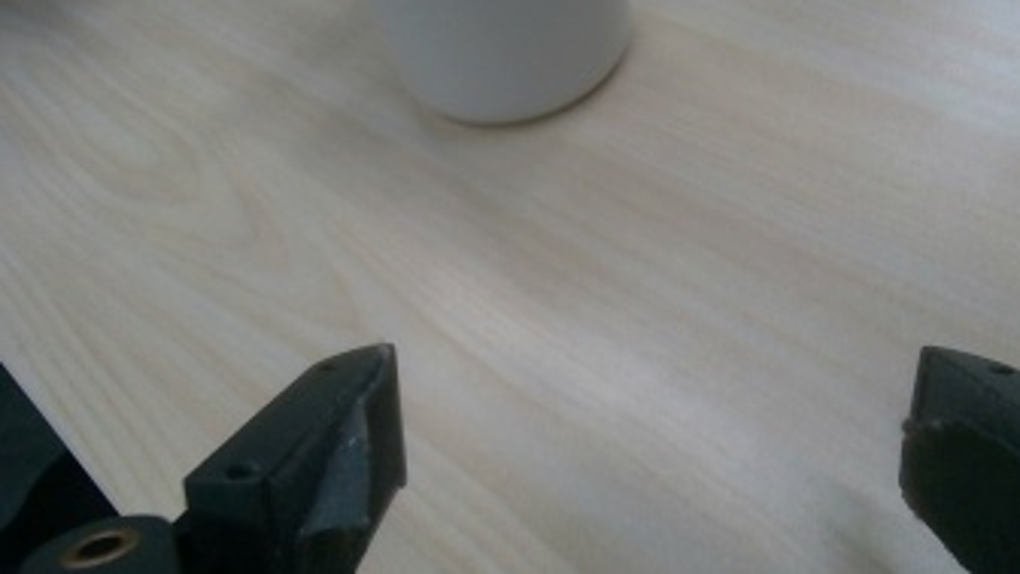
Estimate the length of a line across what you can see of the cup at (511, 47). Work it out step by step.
Real size ≈ 6.5 cm
Edges: (387, 47), (626, 47)
Apparent size = 626 - 387 = 239 px
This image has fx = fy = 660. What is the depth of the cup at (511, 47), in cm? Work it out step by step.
Depth = focal length × real size / apparent size = 660 × 6.5 / 239 = 17.9 cm
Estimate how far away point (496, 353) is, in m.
0.148
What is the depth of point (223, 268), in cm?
17.4
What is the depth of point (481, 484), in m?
0.133
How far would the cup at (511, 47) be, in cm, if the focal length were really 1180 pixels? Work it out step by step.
Depth = focal length × real size / apparent size = 1180 × 6.5 / 239 = 32.1 cm
